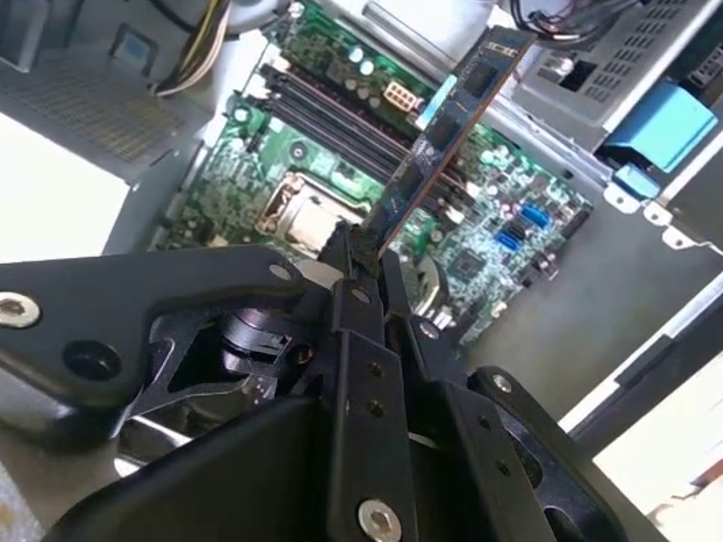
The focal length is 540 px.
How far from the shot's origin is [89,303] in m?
0.075

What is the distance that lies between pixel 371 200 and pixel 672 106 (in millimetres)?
202

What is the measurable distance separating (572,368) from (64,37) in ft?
1.197

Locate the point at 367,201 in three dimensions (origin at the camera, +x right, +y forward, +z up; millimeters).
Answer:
(4, 378, 48)

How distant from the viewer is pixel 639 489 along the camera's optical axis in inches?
21.38

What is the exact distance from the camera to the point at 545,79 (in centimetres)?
31.7

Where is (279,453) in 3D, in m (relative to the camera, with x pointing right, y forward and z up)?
(-0.012, 0.074, -0.025)

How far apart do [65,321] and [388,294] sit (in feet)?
0.266

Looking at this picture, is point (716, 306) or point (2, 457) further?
point (716, 306)

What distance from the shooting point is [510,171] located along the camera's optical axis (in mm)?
369

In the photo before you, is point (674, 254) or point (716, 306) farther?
point (674, 254)

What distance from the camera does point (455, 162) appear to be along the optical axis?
14.14 inches

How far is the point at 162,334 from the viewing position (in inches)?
3.39

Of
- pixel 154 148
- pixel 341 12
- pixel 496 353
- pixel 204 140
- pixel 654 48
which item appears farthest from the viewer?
pixel 496 353

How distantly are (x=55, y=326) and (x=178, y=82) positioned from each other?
0.298m

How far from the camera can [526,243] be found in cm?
39.3

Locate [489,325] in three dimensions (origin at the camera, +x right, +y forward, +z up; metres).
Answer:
(0.101, 0.425, -0.043)

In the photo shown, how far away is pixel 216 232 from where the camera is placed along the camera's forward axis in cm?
38.9

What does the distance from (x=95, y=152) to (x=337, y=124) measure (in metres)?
0.158

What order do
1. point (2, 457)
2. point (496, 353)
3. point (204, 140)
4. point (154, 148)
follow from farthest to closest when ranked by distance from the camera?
1. point (496, 353)
2. point (204, 140)
3. point (154, 148)
4. point (2, 457)

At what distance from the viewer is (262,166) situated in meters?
0.367

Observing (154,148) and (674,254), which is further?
(674,254)

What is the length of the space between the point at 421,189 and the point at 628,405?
0.179 m
